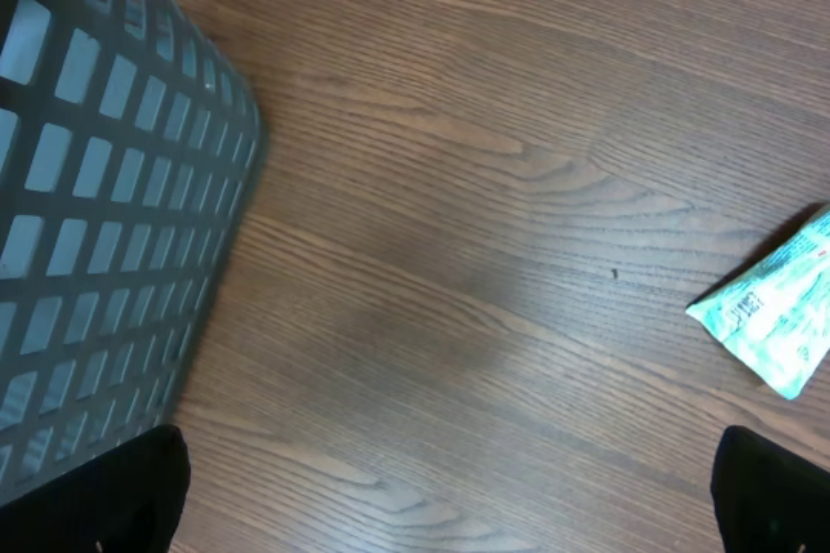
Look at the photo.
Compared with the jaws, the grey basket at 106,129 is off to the left.
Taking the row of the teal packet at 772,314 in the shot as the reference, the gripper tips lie below it.
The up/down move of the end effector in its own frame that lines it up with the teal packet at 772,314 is 9.9 centimeters down.
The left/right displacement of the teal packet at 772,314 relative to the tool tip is 22.6 centimeters to the right.
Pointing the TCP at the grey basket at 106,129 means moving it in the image up.
